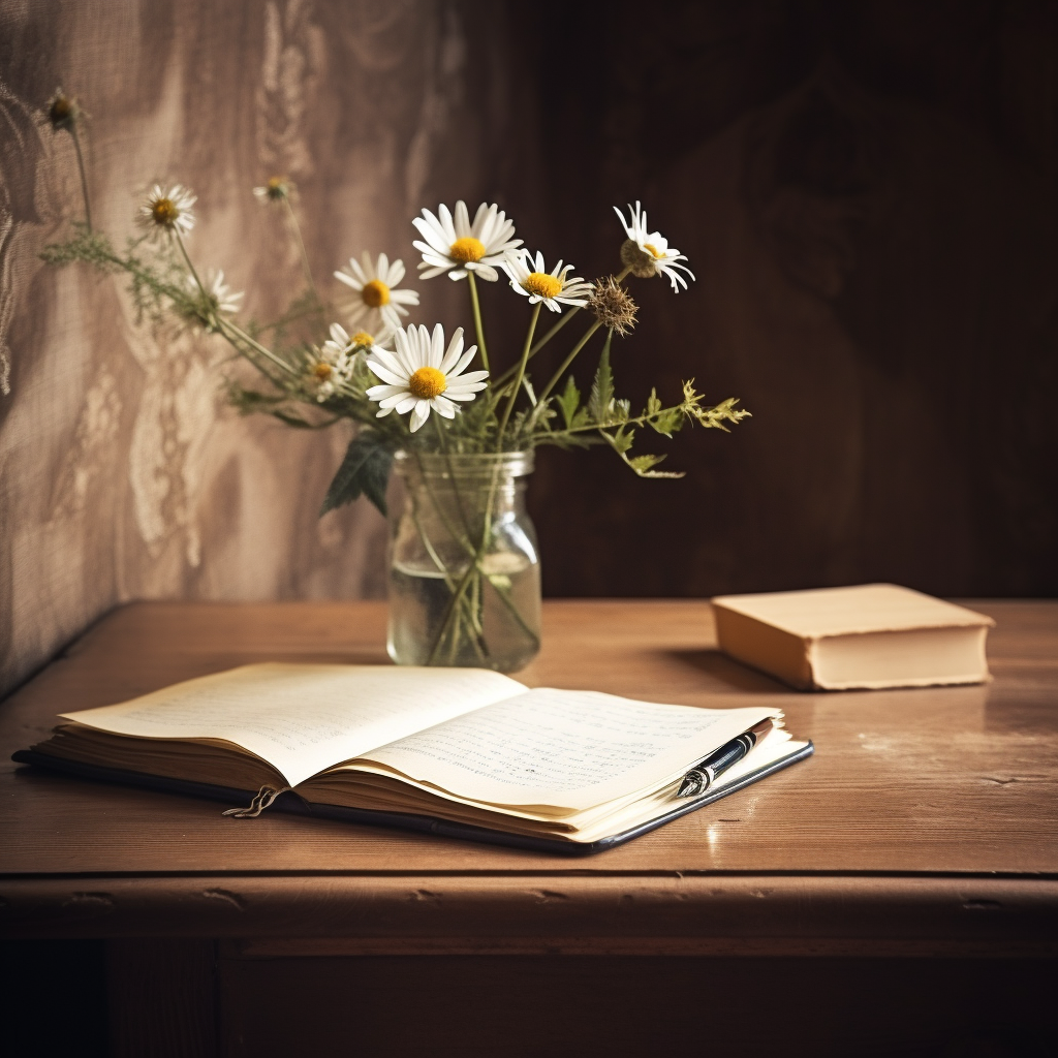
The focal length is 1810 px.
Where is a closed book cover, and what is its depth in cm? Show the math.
Position in the image: (853, 636)
Edges: (716, 628), (983, 646)
Span in the image = sqrt((983 - 716)^2 + (646 - 628)^2) = 268 px
Physical span ≈ 13.2 cm
Distance from the camera = focal length * physical span / span in the image = 1810 * 13.2 / 268 = 89.1 cm
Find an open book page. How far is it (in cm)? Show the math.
Position in the image: (304, 711)
Edges: (66, 717), (523, 689)
Span in the image = sqrt((523 - 66)^2 + (717 - 689)^2) = 458 px
Physical span ≈ 19.6 cm
Distance from the camera = focal length * physical span / span in the image = 1810 * 19.6 / 458 = 77.5 cm
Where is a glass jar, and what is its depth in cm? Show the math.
Position in the image: (464, 562)
Edges: (461, 456), (466, 663)
Span in the image = sqrt((466 - 461)^2 + (663 - 456)^2) = 207 px
Physical span ≈ 10.0 cm
Distance from the camera = focal length * physical span / span in the image = 1810 * 10.0 / 207 = 87.4 cm
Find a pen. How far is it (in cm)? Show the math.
Position in the image: (720, 760)
Edges: (676, 796), (770, 720)
Span in the image = sqrt((770 - 676)^2 + (796 - 720)^2) = 121 px
Physical span ≈ 4.7 cm
Distance from the camera = focal length * physical span / span in the image = 1810 * 4.7 / 121 = 70.3 cm
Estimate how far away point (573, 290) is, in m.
0.785
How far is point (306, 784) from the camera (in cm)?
70.5
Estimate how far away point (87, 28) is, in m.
0.942
